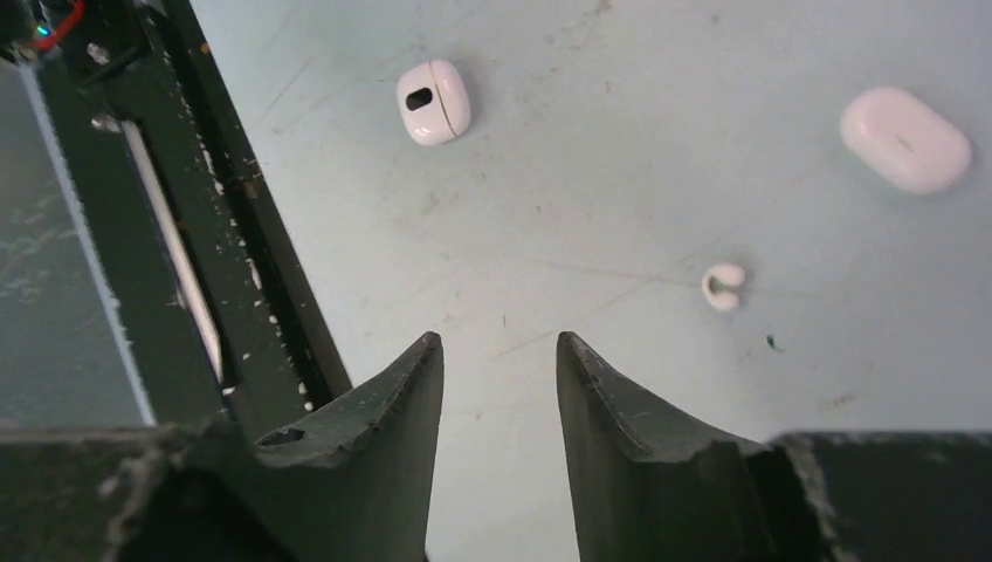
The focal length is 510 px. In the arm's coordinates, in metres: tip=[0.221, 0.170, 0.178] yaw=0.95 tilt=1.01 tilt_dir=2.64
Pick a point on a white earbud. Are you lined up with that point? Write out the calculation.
White earbud: at (724, 274)
Going straight down, the gripper lands at: (553, 339)
Error right in the picture ≈ 0.101 m
Error up in the picture ≈ 0.036 m
Picture right, in the arm's axes = (cos(yaw), sin(yaw)) = (cos(0.95), sin(0.95)) = (0.582, 0.813)
Picture up, in the arm's axes = (-sin(yaw), cos(yaw)) = (-0.813, 0.582)
Move = error right × picture right + error up × picture up = 0.101 × (0.582, 0.813) + 0.036 × (-0.813, 0.582) = (0.030, 0.103) m
Goal = tip + move = (0.221, 0.170) + (0.030, 0.103) = (0.251, 0.273) m
Distance to move = √(0.030² + 0.103²) = 0.107 m
Lined up (within 0.02 m)? 0.107 ≥ 0.02, so no
